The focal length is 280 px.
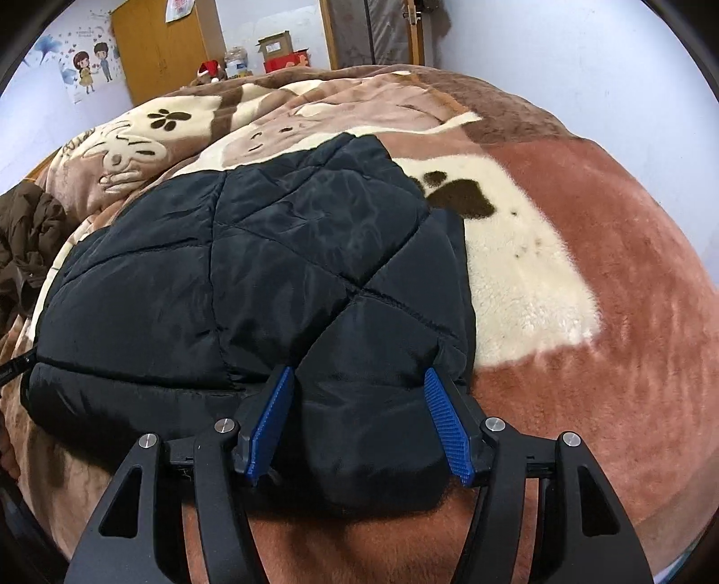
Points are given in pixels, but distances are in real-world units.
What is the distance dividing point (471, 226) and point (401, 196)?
0.324 ft

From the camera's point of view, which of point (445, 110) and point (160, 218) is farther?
point (445, 110)

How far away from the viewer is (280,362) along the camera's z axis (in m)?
0.121

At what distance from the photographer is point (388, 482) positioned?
9.7 centimetres

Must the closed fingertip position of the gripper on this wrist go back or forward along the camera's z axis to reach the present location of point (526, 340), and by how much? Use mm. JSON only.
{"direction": "forward", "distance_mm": 36}

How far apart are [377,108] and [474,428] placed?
0.648 metres

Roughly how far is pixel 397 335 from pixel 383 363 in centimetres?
1.4

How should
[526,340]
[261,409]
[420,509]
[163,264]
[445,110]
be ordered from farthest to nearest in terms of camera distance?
[445,110], [526,340], [163,264], [420,509], [261,409]

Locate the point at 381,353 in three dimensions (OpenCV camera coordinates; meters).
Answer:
(0.010, 0.022, 0.118)

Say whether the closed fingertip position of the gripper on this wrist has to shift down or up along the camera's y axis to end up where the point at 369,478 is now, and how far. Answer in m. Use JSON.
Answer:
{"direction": "down", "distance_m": 0.036}

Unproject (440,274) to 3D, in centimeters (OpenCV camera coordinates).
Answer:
(4.2, -1.4, 13.7)

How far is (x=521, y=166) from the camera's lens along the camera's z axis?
246 mm

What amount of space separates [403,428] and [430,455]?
0.056 ft

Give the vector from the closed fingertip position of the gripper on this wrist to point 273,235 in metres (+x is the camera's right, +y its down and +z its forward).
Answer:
(-0.046, -0.073, 0.013)

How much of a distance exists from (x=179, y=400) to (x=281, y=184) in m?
0.148

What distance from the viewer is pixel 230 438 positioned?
0.215 feet

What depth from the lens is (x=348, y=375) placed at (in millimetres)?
116

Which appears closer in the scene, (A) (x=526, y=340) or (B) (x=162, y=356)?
(B) (x=162, y=356)

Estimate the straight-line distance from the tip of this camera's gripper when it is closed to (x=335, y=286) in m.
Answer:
0.045

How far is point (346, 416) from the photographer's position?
10.8 centimetres

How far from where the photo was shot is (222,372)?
11.7cm

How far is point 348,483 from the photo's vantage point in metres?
0.097

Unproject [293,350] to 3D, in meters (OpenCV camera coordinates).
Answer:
(-0.029, 0.022, 0.122)

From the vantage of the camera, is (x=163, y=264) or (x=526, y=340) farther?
(x=526, y=340)

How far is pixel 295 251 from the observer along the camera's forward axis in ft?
0.447

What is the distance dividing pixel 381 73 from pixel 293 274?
3.513ft

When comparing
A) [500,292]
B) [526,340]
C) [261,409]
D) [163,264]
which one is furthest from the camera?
[500,292]
